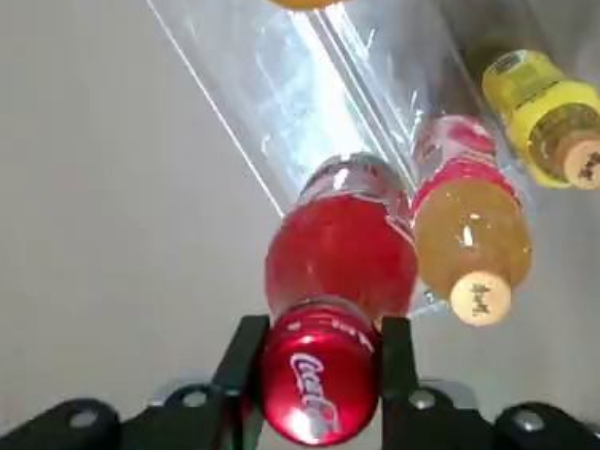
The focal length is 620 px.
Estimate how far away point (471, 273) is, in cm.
28.2
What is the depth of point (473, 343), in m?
0.63
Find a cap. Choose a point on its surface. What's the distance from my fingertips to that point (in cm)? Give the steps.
Where the fingertips would meet: pixel (327, 348), depth ≈ 15.6 cm
Cap: pixel (319, 371), depth ≈ 13.0 cm
Ahead = object depth − fingertip depth = 13.0 − 15.6 = -2.6 cm
Right of the fingertips ≈ 0.0 cm
Down from the fingertips ≈ -0.4 cm
Total distance = √(ahead² + right² + down²) = √((-2.6)² + 0.0² + (-0.4)²) = 2.6 cm
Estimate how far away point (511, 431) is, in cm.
10.0
